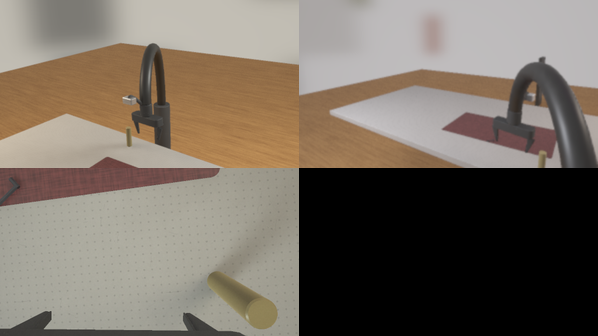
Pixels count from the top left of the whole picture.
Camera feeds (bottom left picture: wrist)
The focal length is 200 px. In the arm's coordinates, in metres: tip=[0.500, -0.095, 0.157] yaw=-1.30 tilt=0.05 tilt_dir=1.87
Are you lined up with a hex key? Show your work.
Hex key: pixel (9, 192)
Going straight down, the gripper lands at: (124, 287)
Offset right in the picture ≈ -0.134 m
Offset up in the picture ≈ 0.108 m
Picture right, in the arm's axes = (cos(yaw), sin(yaw)) = (cos(-1.30), sin(-1.30)) = (0.267, -0.964)
Picture up, in the arm's axes = (-sin(yaw), cos(yaw)) = (0.964, 0.267)
Move = offset right · picture right + offset up · picture up = -0.134 · (0.267, -0.964) + 0.108 · (0.964, 0.267) = (0.068, 0.158) m
Goal = tip + move = (0.500, -0.095) + (0.068, 0.158) = (0.568, 0.063) m
Distance to move = √(0.068² + 0.158²) = 0.172 m
Lined up (within 0.02 m)? 0.172 ≥ 0.02, so no
